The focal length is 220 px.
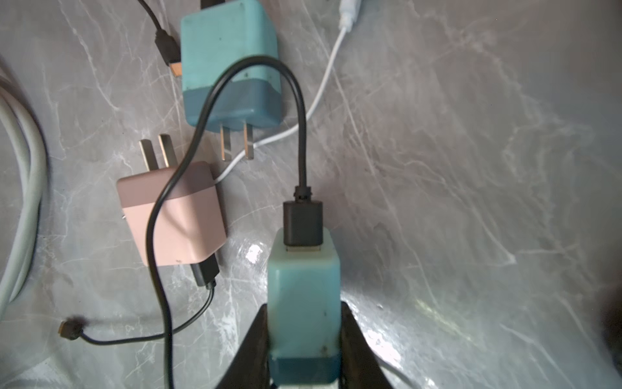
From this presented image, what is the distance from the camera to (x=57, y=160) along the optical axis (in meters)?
0.161

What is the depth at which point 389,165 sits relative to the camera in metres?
0.103

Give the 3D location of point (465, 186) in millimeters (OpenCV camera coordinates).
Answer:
(71, -2, 96)

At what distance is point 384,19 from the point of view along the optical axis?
3.88 inches

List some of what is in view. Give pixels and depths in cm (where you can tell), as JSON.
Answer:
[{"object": "black USB cable", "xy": [305, 211]}, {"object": "teal charger", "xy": [303, 286], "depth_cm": 7.5}]

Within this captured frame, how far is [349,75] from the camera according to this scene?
0.104 m

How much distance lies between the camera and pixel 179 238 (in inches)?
4.14

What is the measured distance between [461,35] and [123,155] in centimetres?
19.7

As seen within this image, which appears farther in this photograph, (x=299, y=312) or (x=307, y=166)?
(x=307, y=166)

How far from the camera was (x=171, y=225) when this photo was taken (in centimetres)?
10.4

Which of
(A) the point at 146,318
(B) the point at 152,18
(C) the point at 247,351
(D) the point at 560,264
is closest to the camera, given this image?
(C) the point at 247,351

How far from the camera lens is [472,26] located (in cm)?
9.0

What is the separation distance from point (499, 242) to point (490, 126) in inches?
1.84

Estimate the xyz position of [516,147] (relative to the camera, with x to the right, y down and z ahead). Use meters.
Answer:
(0.088, -0.016, 0.090)

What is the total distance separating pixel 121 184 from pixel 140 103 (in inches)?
2.27

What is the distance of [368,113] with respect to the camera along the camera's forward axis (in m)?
0.104

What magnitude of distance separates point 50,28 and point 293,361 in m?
0.247

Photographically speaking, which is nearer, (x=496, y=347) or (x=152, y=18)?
(x=496, y=347)
